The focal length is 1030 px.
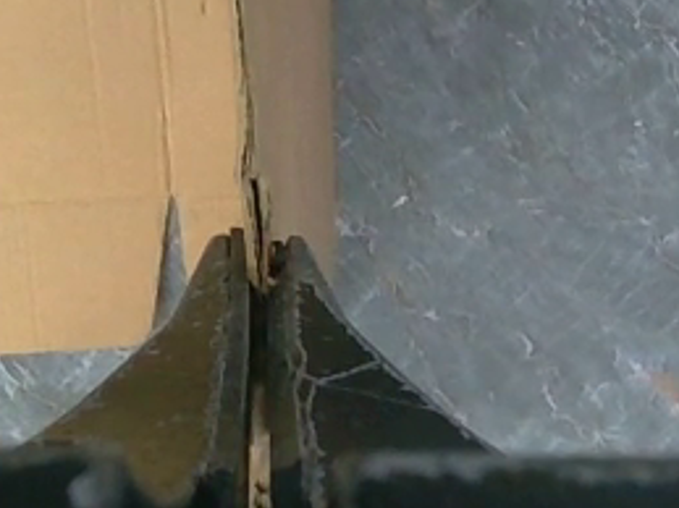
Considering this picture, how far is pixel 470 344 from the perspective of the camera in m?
0.43

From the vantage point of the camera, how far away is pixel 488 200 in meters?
0.39

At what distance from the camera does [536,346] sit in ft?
1.41

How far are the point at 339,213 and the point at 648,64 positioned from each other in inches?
4.94

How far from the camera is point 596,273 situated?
415 millimetres

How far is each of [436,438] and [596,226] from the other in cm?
33.5

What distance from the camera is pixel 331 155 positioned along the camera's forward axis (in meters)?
0.38

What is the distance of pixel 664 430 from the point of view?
1.507 ft

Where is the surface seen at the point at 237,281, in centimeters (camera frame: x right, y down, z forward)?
(-1.2, 0.3, 12.3)

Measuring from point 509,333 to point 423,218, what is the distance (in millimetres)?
66

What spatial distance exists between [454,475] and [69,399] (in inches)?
15.98

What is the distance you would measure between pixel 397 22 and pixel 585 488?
33.2 centimetres

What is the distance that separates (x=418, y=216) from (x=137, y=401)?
0.31 m

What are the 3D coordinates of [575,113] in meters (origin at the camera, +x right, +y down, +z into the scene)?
(0.086, -0.052, 0.379)

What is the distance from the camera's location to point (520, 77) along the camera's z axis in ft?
1.21

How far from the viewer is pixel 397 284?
0.41m

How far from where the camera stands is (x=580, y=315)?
1.393ft

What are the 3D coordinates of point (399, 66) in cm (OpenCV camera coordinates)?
(2.1, -6.7, 36.4)
